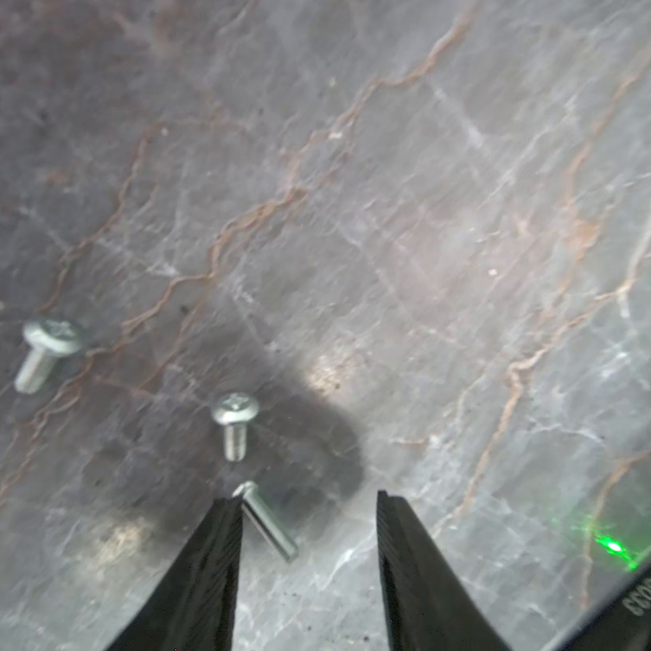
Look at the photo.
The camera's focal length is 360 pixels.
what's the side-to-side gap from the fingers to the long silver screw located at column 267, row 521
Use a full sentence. I need to move sideways to line up with the long silver screw located at column 267, row 521, and the move is 1.0 centimeters to the left.
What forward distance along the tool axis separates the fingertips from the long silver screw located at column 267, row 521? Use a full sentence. The gripper's remaining advance to be level with the long silver screw located at column 267, row 521 is 0.5 centimeters.
